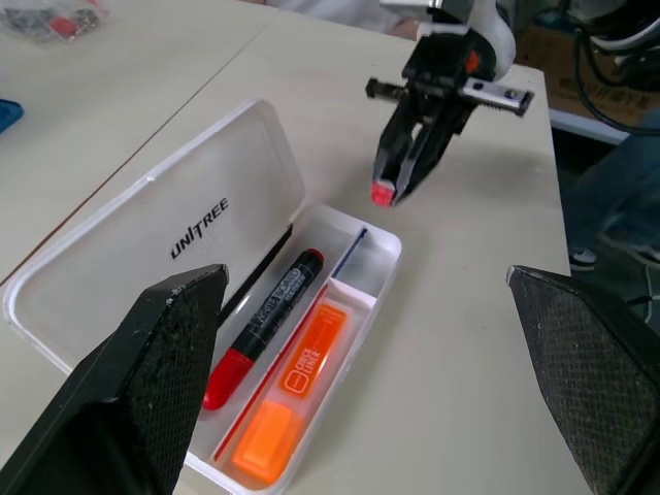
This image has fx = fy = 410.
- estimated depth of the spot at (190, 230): 0.235 m
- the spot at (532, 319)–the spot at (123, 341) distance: 0.082 m
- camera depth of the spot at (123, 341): 0.064 m
